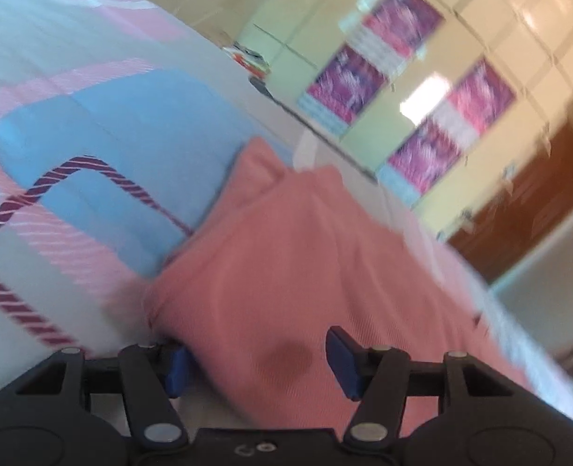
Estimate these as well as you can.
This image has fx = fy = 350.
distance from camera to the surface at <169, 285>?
0.140 m.
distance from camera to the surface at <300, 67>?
2.140 m.
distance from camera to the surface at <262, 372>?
0.139 m.
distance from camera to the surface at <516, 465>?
0.042 m.
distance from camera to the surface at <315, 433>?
0.059 m.
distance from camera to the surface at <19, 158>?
0.127 m.
